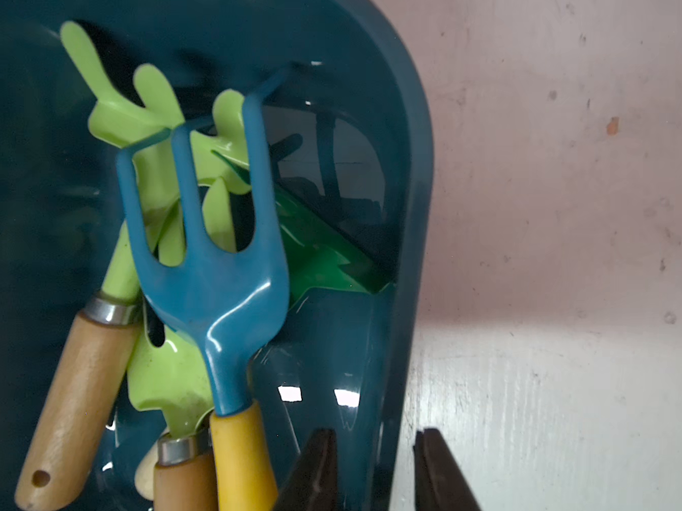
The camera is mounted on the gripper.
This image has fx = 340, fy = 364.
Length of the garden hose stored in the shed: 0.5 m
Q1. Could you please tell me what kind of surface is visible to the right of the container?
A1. A pale, worn, speckled surface

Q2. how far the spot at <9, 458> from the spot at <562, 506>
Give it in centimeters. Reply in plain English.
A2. About 24.2 cm, straight-line.

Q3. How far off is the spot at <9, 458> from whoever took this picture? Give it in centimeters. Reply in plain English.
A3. That's 16.3 cm.

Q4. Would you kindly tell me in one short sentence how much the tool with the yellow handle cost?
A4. I'm afraid I can't tell its price from the photo.

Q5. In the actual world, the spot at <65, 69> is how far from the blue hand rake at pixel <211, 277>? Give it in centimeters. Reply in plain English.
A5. About 9.3 cm.

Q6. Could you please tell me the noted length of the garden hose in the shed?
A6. 0.5 m

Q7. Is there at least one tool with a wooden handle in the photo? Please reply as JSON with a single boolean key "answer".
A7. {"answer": true}

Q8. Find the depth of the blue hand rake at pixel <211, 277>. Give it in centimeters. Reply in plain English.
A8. Maybe 12.3 cm.

